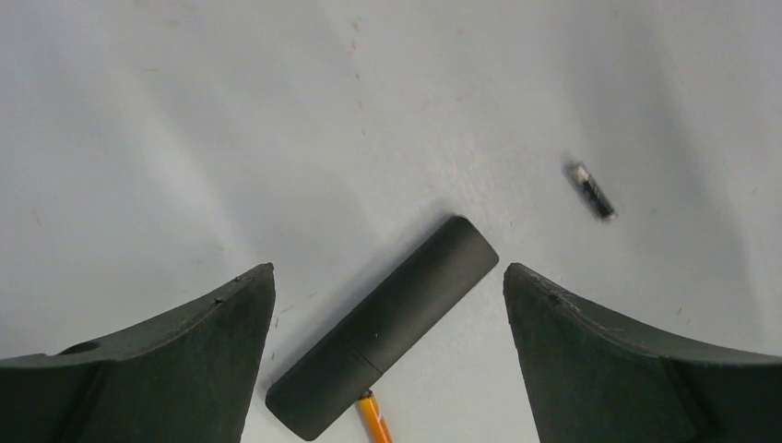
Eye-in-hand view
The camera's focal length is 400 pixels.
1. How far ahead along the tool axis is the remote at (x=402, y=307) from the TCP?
23 mm
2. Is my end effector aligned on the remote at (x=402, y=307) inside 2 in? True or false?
False
